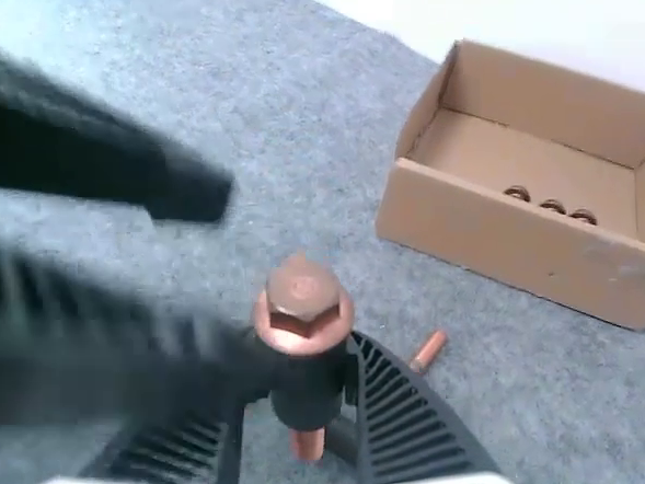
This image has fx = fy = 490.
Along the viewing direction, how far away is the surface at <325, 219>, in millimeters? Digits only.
355
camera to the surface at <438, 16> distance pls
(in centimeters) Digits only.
50.1
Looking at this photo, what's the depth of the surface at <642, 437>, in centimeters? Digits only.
27.4
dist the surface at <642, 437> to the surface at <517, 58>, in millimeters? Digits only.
299
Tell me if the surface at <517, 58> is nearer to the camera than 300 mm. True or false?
False
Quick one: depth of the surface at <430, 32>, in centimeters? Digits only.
51.4
